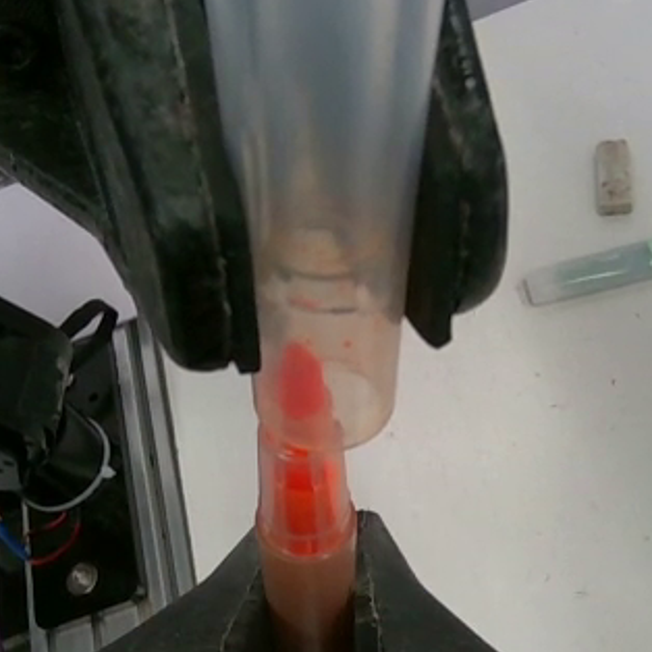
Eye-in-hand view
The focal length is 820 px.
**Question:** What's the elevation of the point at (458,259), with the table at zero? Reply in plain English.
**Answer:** The point at (458,259) is 380 millimetres above the table.

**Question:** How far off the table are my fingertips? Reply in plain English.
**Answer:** The fingertips are 290 millimetres off the table.

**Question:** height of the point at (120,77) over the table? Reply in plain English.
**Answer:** Measured up from the table, the point at (120,77) is at 394 millimetres.

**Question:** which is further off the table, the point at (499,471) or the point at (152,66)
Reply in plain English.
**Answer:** Of the point at (499,471) and the point at (152,66), the point at (152,66) is higher.

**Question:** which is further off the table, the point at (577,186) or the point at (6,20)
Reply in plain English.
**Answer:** Of the point at (577,186) and the point at (6,20), the point at (6,20) is higher.

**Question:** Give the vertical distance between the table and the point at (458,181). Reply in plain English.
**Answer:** Relative to the table, the height of the point at (458,181) is 384 millimetres.

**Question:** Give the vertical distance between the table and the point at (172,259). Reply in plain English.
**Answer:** Measured up from the table, the point at (172,259) is at 388 millimetres.

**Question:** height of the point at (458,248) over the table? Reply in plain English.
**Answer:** The point at (458,248) is 380 millimetres above the table.

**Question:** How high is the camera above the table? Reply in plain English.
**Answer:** The lens's height over the table is 425 millimetres.

